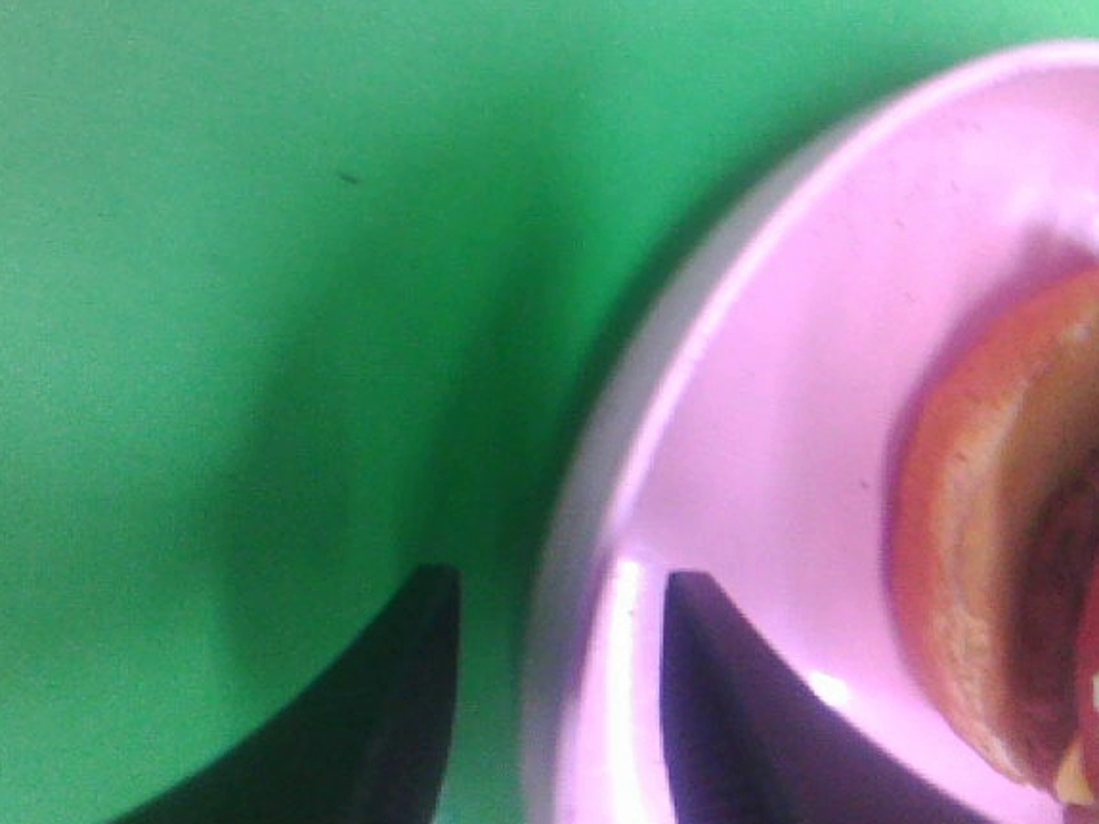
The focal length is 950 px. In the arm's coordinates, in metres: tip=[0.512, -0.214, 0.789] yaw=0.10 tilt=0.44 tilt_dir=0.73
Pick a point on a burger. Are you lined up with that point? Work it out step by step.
Burger: at (1031, 542)
Spot straight below the gripper: (532, 600)
Error right in the picture ≈ 0.076 m
Error up in the picture ≈ 0.005 m
Picture right, in the arm's axes = (cos(yaw), sin(yaw)) = (cos(0.10), sin(0.10)) = (0.995, 0.100)
Picture up, in the arm's axes = (-sin(yaw), cos(yaw)) = (-0.100, 0.995)
Move = error right × picture right + error up × picture up = 0.076 × (0.995, 0.100) + 0.005 × (-0.100, 0.995) = (0.075, 0.013) m
Target = tip + move = (0.512, -0.214) + (0.075, 0.013) = (0.587, -0.201) m
Length of the move = √(0.075² + 0.013²) = 0.076 m
Lined up (within 0.02 m)? 0.076 ≥ 0.02, so no
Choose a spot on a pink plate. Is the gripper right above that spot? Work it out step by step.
Pink plate: at (820, 348)
Spot straight below the gripper: (532, 600)
Error right in the picture ≈ 0.045 m
Error up in the picture ≈ 0.035 m
Picture right, in the arm's axes = (cos(yaw), sin(yaw)) = (cos(0.10), sin(0.10)) = (0.995, 0.100)
Picture up, in the arm's axes = (-sin(yaw), cos(yaw)) = (-0.100, 0.995)
Move = error right × picture right + error up × picture up = 0.045 × (0.995, 0.100) + 0.035 × (-0.100, 0.995) = (0.041, 0.039) m
Target = tip + move = (0.512, -0.214) + (0.041, 0.039) = (0.553, -0.175) m
Length of the move = √(0.041² + 0.039²) = 0.057 m
Lined up (within 0.02 m)? 0.057 ≥ 0.02, so no
